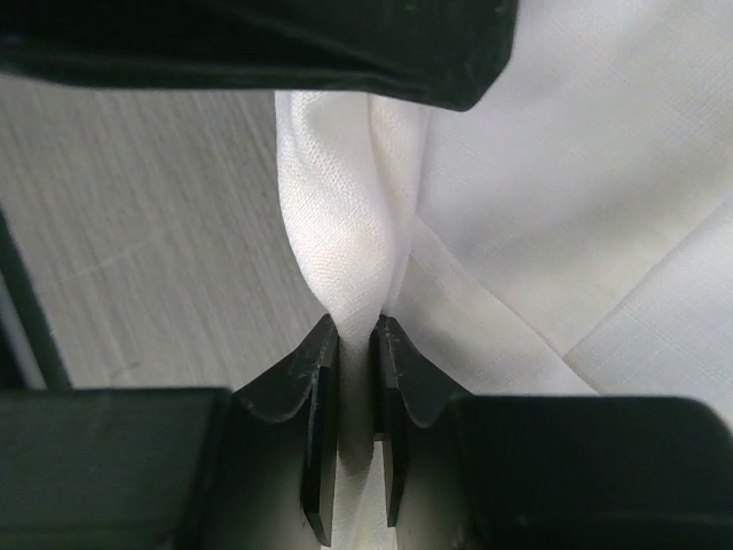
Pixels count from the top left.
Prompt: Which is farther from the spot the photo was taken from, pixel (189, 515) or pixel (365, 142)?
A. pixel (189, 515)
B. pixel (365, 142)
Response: B

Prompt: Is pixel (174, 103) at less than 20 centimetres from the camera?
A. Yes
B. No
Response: A

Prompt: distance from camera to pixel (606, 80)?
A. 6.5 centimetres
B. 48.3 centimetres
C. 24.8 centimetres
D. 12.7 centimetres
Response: D

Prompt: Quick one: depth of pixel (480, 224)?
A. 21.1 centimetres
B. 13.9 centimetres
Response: B

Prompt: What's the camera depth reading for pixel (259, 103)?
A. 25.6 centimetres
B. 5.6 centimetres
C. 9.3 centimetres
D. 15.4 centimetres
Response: D

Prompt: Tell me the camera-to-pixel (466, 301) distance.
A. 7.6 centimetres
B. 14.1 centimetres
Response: B

